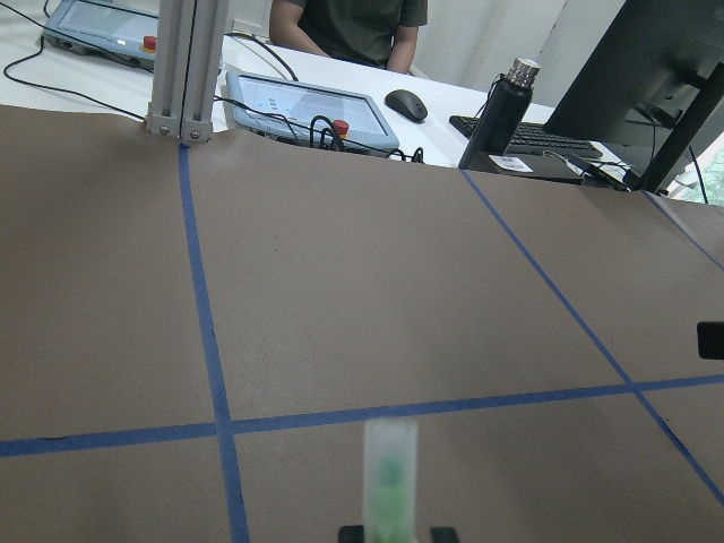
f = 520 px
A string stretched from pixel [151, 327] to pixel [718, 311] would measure 28 inches.
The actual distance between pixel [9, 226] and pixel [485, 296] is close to 17 inches.
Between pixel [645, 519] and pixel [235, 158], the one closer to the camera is pixel [645, 519].
